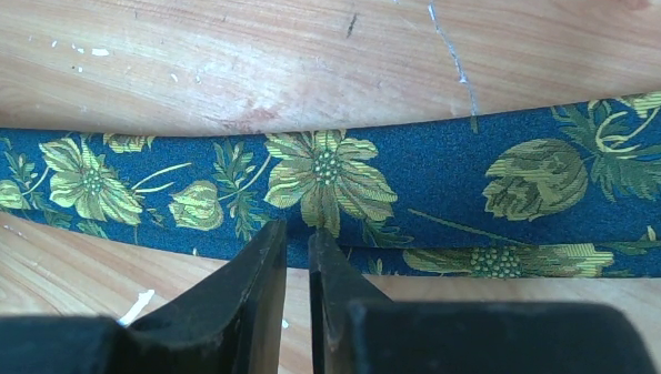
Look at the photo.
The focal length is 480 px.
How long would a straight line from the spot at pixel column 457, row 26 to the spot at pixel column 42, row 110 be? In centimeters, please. 17.4
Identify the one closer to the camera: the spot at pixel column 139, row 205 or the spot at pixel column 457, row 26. spot at pixel column 457, row 26
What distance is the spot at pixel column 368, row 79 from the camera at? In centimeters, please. 14.4
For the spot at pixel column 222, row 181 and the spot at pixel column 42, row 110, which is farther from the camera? spot at pixel column 42, row 110
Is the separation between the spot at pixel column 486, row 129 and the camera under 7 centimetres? no
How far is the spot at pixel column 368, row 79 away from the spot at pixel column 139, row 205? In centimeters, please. 9.1
